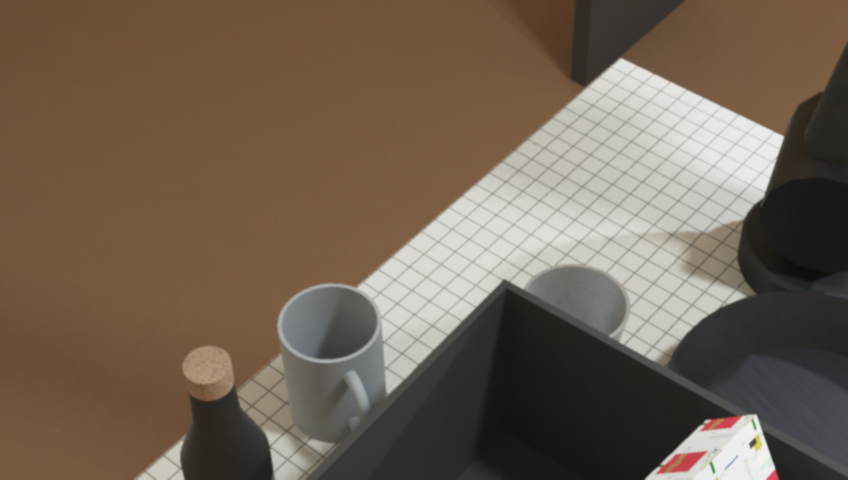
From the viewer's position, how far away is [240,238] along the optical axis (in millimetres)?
2475

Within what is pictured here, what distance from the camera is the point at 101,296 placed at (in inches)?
94.15

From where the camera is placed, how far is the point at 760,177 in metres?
1.34

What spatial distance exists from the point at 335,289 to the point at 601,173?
33.6cm

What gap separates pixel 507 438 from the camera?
114.5cm

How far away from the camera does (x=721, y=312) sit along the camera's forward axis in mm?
1176

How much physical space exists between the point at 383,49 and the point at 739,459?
6.608 feet

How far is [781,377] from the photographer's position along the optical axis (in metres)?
1.18

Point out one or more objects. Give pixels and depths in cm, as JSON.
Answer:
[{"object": "mug", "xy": [333, 383], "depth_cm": 109.5}]

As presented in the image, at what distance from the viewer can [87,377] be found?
89.59 inches

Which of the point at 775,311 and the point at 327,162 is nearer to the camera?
the point at 775,311

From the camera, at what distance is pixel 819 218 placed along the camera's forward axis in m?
1.16

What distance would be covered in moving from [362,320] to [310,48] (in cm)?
173.8

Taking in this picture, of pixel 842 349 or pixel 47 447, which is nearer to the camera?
pixel 842 349

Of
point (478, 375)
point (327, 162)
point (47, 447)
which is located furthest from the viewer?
point (327, 162)

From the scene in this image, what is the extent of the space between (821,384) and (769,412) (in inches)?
2.09

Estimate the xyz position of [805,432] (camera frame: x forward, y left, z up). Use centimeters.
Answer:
(114.2, -29.7, -15.0)

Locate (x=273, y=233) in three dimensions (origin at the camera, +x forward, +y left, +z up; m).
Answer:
(2.481, 0.254, 0.011)
